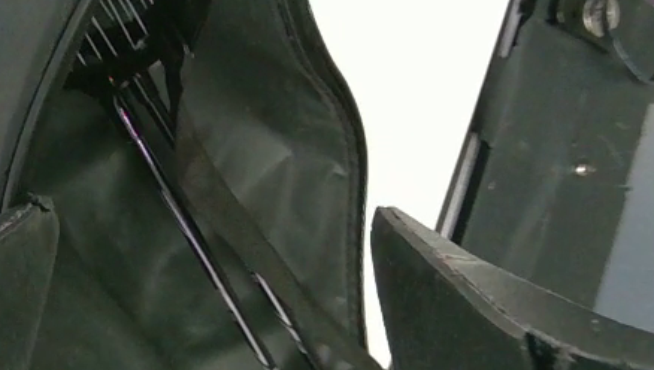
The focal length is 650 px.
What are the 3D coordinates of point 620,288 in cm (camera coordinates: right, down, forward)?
(21.4, 7.6, 51.9)

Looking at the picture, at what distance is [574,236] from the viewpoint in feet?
1.59

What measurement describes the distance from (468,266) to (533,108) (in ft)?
1.21

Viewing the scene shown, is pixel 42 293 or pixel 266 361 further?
pixel 266 361

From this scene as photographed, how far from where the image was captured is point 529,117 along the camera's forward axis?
17.81 inches

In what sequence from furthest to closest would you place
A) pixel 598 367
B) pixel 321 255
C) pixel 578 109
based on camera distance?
pixel 578 109
pixel 321 255
pixel 598 367

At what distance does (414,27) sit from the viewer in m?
0.40

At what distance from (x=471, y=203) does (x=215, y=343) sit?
0.623 ft

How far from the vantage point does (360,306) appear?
1.299 ft

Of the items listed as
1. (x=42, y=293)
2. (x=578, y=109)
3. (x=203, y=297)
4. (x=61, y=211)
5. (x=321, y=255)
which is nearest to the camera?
(x=42, y=293)

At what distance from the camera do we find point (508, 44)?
1.440 feet

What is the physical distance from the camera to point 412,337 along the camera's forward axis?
121 mm

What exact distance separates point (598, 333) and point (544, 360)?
0.01 metres

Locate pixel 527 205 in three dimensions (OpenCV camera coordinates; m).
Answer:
(0.133, 0.013, 0.461)

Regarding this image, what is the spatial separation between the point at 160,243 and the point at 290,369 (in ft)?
0.36

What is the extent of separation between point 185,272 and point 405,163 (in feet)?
0.50

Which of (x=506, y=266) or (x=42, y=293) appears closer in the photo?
(x=42, y=293)

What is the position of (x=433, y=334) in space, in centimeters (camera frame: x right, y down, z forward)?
(1.7, 2.4, 10.9)

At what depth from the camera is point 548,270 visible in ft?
1.57

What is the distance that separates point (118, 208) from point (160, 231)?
0.088 feet

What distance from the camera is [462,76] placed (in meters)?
0.42

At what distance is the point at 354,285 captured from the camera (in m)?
0.39

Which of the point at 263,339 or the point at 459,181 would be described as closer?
the point at 263,339
